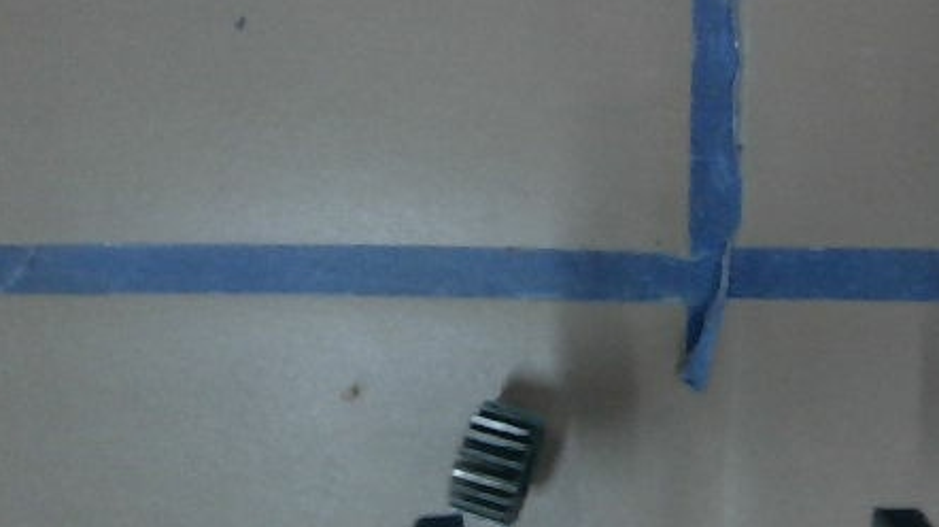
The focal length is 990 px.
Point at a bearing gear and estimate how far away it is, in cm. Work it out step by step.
Location: (500, 457)
Endpoints: (476, 517), (517, 408)
Size in pixels = sqrt((517 - 476)^2 + (517 - 408)^2) = 116 px
Physical size: about 2.1 cm
Distance from the camera = focal length * physical size / size in pixels = 990 * 2.1 / 116 = 17.9 cm
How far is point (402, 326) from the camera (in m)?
0.20
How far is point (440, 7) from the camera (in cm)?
19.0
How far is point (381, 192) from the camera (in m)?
0.19
